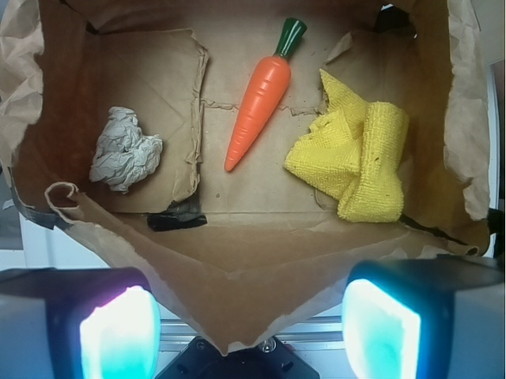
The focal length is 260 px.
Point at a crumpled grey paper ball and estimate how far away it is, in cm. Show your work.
Pixel: (125, 149)
Opposite edges: (112, 190), (138, 126)
Apparent size = sqrt((138 - 112)^2 + (190 - 126)^2) = 69 px
Physical size ≈ 5.4 cm
Depth = focal length * physical size / apparent size = 260 * 5.4 / 69 = 20.3 cm
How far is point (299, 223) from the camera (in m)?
0.214
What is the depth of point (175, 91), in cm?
20.5
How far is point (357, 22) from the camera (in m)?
0.198
